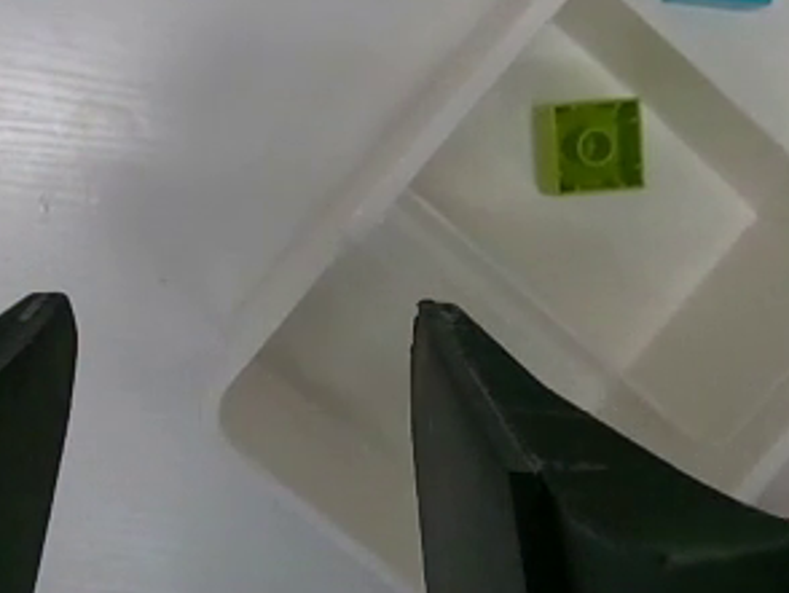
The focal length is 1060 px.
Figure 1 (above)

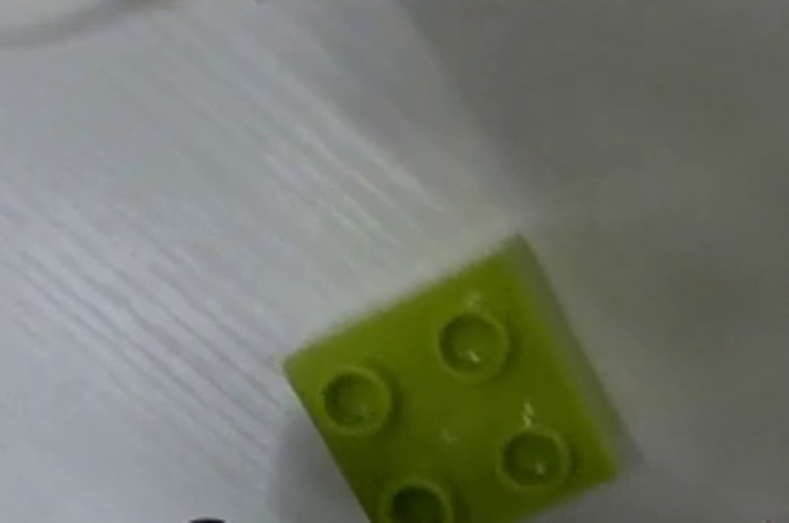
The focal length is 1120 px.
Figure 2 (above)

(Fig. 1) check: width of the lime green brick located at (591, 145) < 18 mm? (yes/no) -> No
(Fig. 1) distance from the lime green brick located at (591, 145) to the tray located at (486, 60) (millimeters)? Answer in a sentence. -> The segment joining the lime green brick located at (591, 145) and the tray located at (486, 60) has a length of 95 mm.
